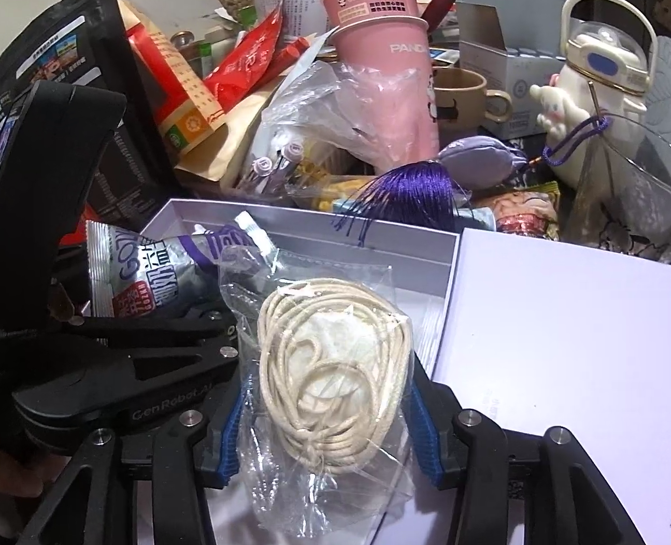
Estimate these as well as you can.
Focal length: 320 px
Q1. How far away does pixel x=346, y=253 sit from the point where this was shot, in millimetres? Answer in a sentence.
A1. From the lens, pixel x=346, y=253 is about 186 mm away.

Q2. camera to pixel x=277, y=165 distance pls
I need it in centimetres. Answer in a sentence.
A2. The estimated depth of pixel x=277, y=165 from the camera is 19.9 cm.

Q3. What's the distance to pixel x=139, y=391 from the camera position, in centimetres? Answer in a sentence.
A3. The distance between the lens and pixel x=139, y=391 is 7.7 cm.

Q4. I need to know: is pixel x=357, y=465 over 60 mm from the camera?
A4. yep

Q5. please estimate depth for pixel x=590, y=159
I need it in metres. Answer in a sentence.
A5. The estimated depth of pixel x=590, y=159 from the camera is 0.141 m.

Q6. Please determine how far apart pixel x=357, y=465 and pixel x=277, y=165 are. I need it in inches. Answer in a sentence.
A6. A string stretched from pixel x=357, y=465 to pixel x=277, y=165 would measure 7.0 in.

